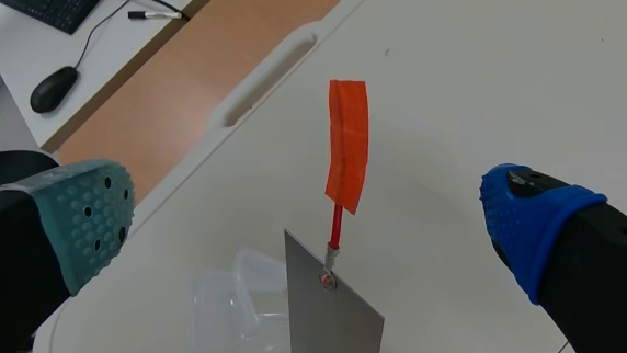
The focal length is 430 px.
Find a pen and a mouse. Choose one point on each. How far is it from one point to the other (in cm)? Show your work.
Pen: at (157, 14), depth ≈ 80.8 cm
Mouse: at (53, 88), depth ≈ 79.3 cm
Offset across the image ≈ 23.7 cm
Depth offset = 80.8 − 79.3 = 1.5 cm
Total distance = √(offset across the image² + depth offset²) = √(23.7² + 1.5²) = 23.7 cm
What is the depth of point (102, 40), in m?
0.84
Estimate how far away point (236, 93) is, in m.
0.37
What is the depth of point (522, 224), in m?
0.10
